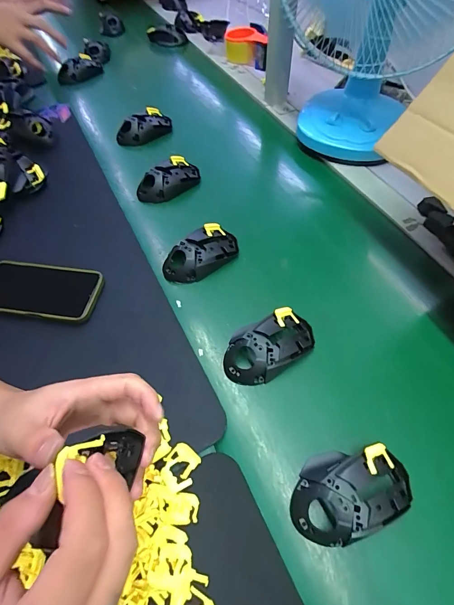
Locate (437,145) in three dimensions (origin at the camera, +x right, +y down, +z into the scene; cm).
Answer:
(23.2, -17.3, 36.5)

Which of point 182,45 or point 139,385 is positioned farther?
point 182,45

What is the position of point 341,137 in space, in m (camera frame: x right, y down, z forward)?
(0.201, -0.291, 0.581)

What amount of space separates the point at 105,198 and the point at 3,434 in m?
0.43

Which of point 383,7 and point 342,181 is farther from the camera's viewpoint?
point 342,181

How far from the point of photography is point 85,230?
20.12 inches

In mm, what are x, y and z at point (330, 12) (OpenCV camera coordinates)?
(152, -424, 483)

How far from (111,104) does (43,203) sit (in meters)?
0.43

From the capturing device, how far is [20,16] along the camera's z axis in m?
0.63

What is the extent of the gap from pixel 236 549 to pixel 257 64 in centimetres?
94.7

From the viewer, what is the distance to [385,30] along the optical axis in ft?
1.53

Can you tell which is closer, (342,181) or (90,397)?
(90,397)

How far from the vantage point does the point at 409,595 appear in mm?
300

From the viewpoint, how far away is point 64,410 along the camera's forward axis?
24.8 centimetres

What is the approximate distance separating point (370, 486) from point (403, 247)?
1.192 feet

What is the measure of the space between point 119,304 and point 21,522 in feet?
1.02

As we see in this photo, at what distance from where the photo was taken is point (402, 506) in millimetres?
309

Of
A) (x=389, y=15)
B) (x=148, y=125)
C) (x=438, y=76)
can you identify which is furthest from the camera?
(x=148, y=125)

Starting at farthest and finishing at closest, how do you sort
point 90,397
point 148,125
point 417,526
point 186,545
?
point 148,125
point 417,526
point 186,545
point 90,397

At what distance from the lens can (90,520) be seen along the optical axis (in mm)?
151

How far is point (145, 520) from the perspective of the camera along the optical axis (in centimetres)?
30.4

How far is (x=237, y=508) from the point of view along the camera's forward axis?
1.031 ft

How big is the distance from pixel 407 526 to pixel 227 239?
401mm
